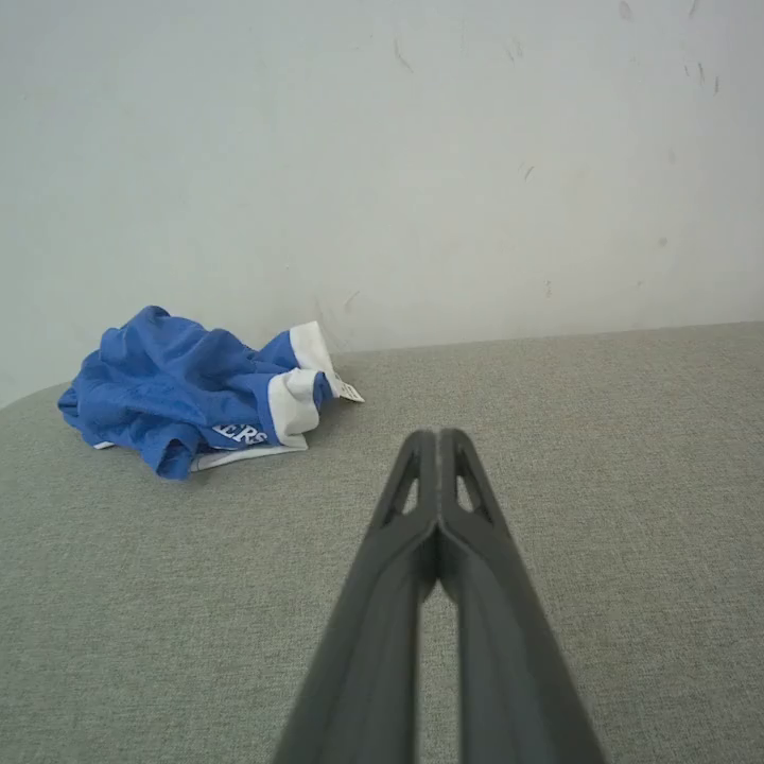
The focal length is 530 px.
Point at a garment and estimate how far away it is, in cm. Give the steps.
Location: (200, 391)
Edges: (204, 469), (218, 328)
Size in the image = sqrt((218 - 204)^2 + (469 - 328)^2) = 142 px
Actual size ≈ 9.1 cm
Depth = focal length * actual size / size in the image = 530 * 9.1 / 142 = 34.0 cm
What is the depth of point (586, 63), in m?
0.479
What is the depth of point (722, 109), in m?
0.507
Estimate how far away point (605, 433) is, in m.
0.338
